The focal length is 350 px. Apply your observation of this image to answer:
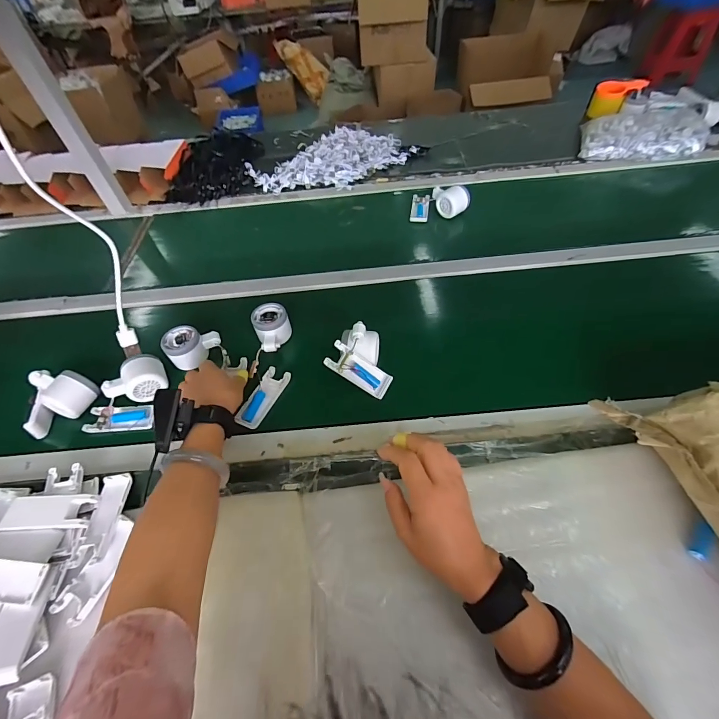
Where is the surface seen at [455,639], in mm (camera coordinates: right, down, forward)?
(98, 285, 360)

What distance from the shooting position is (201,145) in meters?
1.05

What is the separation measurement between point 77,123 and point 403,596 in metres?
1.08

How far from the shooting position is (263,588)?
1.218ft

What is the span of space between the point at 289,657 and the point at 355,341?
36.3 centimetres

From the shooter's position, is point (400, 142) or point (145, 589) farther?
point (400, 142)

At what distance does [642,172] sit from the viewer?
2.926 ft

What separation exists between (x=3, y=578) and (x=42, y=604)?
0.06 meters

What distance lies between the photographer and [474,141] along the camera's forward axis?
3.319 ft

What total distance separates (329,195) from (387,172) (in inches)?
7.37

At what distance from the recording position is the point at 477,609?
30.8 centimetres

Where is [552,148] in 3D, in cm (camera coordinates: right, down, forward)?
(51.4, -56.1, 94.1)

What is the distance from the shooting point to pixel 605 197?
943mm

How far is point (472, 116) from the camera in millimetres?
1101

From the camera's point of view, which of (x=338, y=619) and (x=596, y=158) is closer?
(x=338, y=619)

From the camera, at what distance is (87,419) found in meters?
0.54

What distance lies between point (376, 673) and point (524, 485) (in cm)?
25.3

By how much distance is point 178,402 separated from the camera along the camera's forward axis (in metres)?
0.41

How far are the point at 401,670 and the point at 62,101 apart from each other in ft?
3.73

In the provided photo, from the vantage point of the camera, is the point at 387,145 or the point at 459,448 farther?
the point at 387,145

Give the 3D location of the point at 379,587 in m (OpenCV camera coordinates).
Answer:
(0.022, 0.251, 0.390)

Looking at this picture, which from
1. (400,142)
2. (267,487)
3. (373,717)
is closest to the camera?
(373,717)

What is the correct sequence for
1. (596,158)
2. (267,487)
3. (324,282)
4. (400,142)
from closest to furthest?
(267,487)
(324,282)
(596,158)
(400,142)
